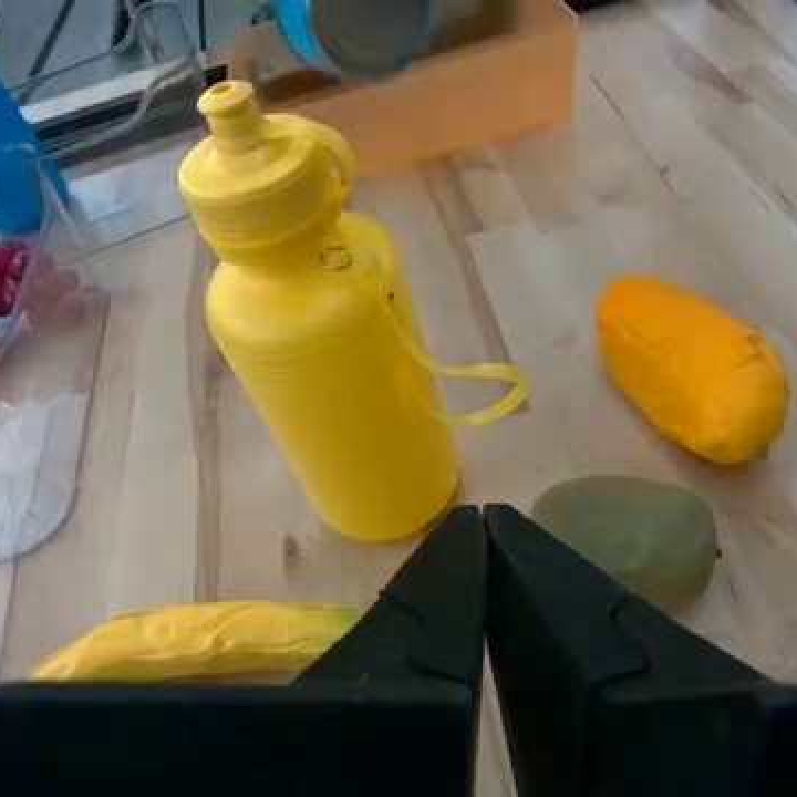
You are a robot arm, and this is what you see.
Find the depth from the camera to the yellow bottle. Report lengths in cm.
Close to 23.0 centimeters.
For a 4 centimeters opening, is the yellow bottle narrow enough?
no
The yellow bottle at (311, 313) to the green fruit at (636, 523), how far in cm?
Approximately 13.7 centimeters.
